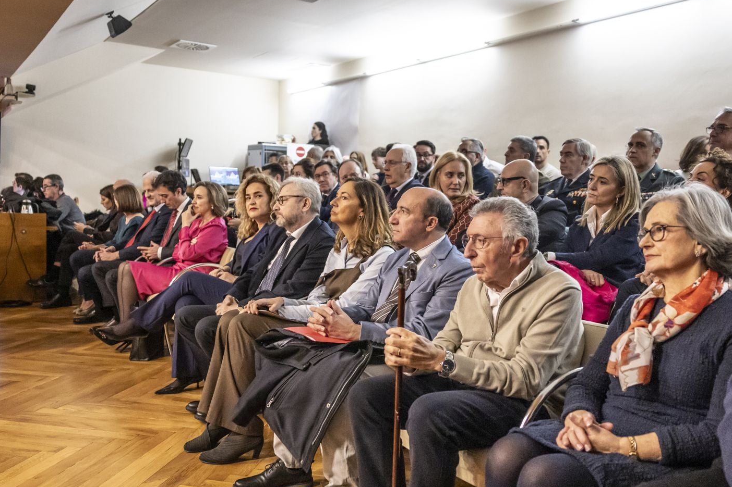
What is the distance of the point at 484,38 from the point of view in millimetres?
8142

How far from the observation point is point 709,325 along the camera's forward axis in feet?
4.95

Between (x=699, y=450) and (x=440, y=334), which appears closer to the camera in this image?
(x=699, y=450)

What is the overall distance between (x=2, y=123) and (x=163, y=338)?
7.24m

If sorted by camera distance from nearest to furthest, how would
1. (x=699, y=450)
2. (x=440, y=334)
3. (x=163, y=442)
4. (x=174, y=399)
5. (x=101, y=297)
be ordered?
(x=699, y=450) → (x=440, y=334) → (x=163, y=442) → (x=174, y=399) → (x=101, y=297)

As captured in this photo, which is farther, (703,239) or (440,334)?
(440,334)

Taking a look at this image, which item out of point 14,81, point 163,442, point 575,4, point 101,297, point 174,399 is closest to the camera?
point 163,442

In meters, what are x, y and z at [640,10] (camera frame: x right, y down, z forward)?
(2.62, -2.23, 6.50)

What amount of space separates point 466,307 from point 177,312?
71.2 inches

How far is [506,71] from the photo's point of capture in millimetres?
8010

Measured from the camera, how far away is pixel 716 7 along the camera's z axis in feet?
19.4

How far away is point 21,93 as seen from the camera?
31.5ft

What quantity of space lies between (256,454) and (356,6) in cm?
597

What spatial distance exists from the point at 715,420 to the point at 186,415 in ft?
7.98

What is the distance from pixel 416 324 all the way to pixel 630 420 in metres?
0.91

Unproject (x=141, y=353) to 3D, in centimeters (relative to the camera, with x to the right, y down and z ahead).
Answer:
(-140, 69, 428)

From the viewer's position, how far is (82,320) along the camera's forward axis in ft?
18.0

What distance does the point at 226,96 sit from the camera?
1163 cm

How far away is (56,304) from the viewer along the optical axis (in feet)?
20.8

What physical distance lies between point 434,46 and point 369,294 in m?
6.86

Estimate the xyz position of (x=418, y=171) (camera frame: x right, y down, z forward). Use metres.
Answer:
(0.52, -0.72, 6.83)

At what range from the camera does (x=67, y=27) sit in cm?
801

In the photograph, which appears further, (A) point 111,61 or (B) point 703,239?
(A) point 111,61
